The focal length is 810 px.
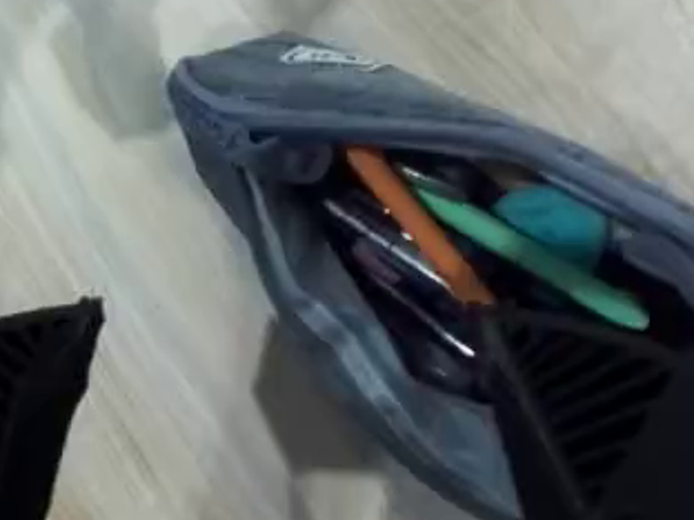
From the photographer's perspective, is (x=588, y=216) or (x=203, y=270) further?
(x=203, y=270)

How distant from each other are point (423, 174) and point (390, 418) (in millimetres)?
87

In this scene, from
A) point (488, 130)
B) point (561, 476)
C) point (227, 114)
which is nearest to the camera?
point (561, 476)

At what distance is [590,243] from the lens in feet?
0.935

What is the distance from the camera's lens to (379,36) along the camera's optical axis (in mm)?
337

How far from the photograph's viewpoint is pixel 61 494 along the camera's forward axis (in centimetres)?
38.4

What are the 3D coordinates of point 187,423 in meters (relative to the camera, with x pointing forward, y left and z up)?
(0.365, 0.072, -0.074)

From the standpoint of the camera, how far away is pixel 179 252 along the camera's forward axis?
364 mm

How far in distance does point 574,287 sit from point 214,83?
0.455 feet

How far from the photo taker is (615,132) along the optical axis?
12.41 inches

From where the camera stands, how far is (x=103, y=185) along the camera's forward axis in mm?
373

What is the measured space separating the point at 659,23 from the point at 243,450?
24.0 centimetres

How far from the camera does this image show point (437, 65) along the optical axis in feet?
1.087

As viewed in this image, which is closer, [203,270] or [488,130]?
[488,130]

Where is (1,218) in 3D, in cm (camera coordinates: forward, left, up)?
(38.8, 17.1, 2.0)

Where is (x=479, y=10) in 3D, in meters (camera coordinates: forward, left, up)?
(0.326, -0.052, 0.099)

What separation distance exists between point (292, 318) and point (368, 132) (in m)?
0.065

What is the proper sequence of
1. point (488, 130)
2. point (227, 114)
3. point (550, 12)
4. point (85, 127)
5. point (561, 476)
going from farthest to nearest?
point (85, 127) > point (550, 12) > point (227, 114) > point (488, 130) > point (561, 476)

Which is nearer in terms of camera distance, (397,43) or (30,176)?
(397,43)

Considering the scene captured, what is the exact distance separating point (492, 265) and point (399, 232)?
3.5 centimetres

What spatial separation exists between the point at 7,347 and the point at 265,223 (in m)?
0.103

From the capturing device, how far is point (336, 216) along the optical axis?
0.984ft

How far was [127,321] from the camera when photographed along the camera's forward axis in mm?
371
